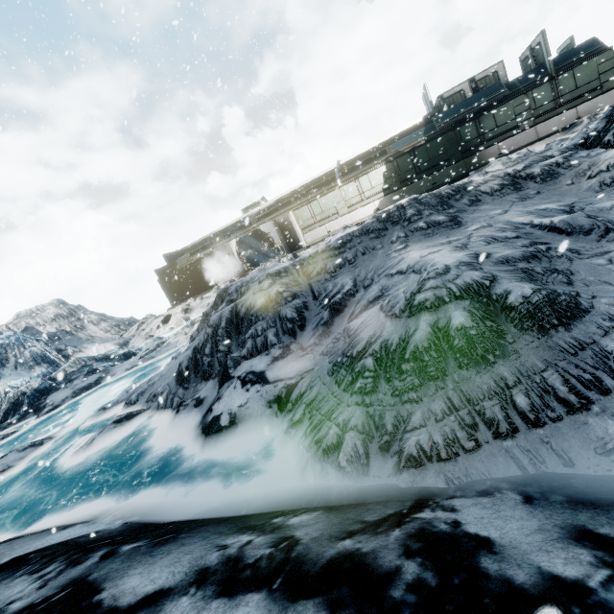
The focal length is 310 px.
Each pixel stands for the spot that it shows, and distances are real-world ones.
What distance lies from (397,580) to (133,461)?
15.3ft

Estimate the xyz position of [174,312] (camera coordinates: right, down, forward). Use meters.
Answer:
(-9.44, 0.37, 21.81)

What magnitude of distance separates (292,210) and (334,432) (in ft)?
68.7

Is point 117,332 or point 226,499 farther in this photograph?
point 117,332

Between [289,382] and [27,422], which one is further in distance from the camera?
[27,422]

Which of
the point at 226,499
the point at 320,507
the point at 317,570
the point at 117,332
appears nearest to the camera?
the point at 317,570

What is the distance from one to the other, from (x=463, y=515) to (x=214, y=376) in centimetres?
429

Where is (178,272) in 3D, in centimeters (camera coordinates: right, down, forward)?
(-1108, -295, 2656)

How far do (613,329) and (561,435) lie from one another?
96 cm

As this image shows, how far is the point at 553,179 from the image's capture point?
18.0 ft

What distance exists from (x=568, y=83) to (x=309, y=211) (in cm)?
1504

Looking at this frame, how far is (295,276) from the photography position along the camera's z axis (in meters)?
6.35

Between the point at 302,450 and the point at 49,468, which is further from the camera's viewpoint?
the point at 49,468

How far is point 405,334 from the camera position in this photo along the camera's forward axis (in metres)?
2.77

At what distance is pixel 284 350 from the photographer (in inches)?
175

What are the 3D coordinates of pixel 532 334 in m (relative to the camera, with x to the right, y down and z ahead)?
(1.71, 0.21, 2.32)

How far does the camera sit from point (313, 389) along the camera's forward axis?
11.1 feet

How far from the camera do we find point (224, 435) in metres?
3.69

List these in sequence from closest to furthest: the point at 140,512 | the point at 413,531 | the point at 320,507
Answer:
1. the point at 413,531
2. the point at 320,507
3. the point at 140,512

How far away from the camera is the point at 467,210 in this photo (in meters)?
5.59

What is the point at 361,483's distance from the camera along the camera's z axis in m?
2.24

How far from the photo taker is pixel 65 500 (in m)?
4.40

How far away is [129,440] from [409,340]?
5027 millimetres
